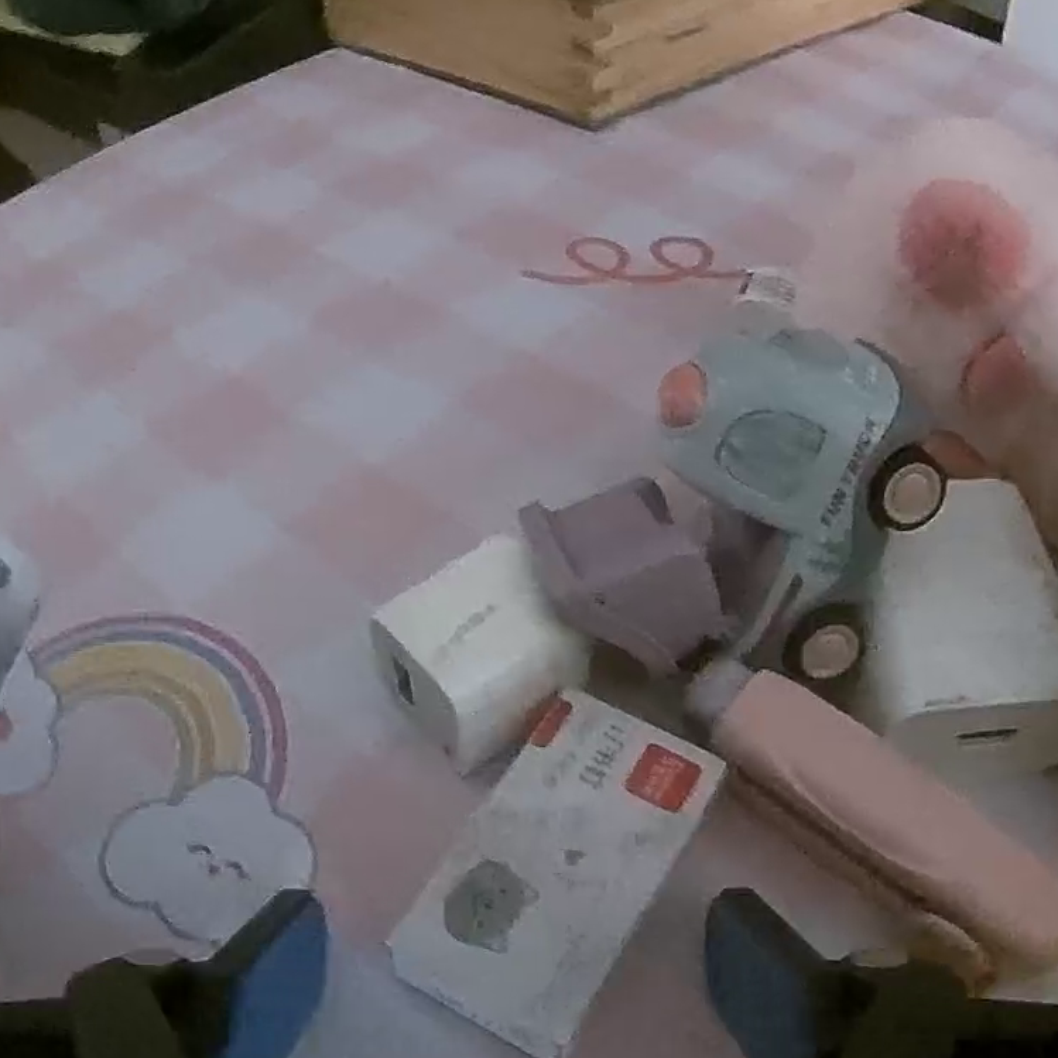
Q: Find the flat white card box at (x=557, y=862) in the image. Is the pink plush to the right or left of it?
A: Right.
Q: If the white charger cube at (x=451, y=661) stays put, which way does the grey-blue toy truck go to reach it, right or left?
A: Left.
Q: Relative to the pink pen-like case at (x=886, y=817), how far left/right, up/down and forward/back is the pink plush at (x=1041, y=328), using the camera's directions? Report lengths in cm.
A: Right: 3.7 cm; up: 8.4 cm; forward: 0.9 cm.
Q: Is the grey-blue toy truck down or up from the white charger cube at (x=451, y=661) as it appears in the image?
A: Up.
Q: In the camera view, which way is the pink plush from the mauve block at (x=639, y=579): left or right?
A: Right.
